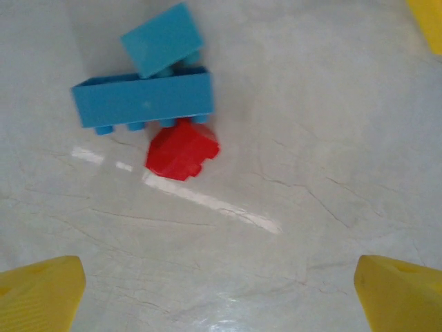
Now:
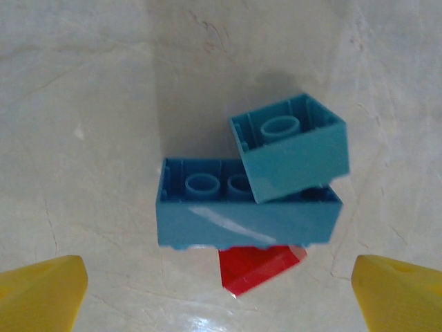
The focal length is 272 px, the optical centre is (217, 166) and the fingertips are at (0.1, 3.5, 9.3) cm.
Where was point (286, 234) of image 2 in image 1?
[178, 106]
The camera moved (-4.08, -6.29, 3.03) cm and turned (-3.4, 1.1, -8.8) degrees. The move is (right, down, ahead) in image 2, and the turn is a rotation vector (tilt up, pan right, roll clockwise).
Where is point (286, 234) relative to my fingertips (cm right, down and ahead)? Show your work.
Match in image 1: (178, 106)
Lens distortion: small
Without the rotation = (178, 106) rotated by (3.4, -1.1, 8.8) degrees = (183, 83)
Shift in y = 83 − 234 = -151 px
Pixels from centre = 83 − 166 = -83 px
Depth = (focal length × move down − pixels from centre × move ahead) ÷ shift = (272 × (-6.29) − (-83) × 3.03) ÷ (-151) = (-1710.88 − (-251.49)) ÷ (-151) = -1459.39 ÷ (-151) = 9.7 cm
Right of the camera = (x − centre x) × depth ÷ focal length = (286 − 217) × 9.7 ÷ 272 = 2.5 cm
Down from the camera = (y − centre y) × depth ÷ focal length = (234 − 166) × 9.7 ÷ 272 = 2.4 cm
From the fingertips = (right, down, depth) − fingertips = (2.5, 2.4, 9.7) − (0.1, 3.5, 9.3) = (2.4, -1.1, 0.4) cm
Between the fingers? maybe
